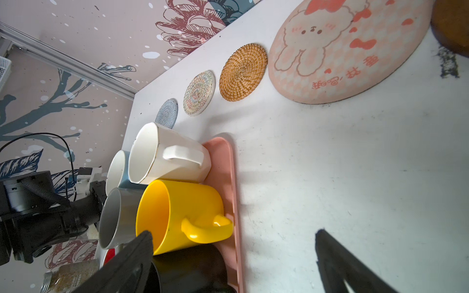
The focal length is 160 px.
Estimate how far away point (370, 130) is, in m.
0.168
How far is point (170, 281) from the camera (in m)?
0.170
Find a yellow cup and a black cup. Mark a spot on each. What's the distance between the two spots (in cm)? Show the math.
Yellow cup: pixel (181, 213), depth: about 18.7 cm
Black cup: pixel (189, 270), depth: about 19.2 cm
Offset across the image: about 6.5 cm
Depth offset = 19.2 - 18.7 = 0.5 cm
Total distance = sqrt(offset across the image^2 + depth offset^2) = sqrt(6.5^2 + 0.5^2) = 6.5 cm
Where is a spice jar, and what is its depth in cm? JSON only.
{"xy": [64, 280], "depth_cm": 44.5}
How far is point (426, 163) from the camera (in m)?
0.139
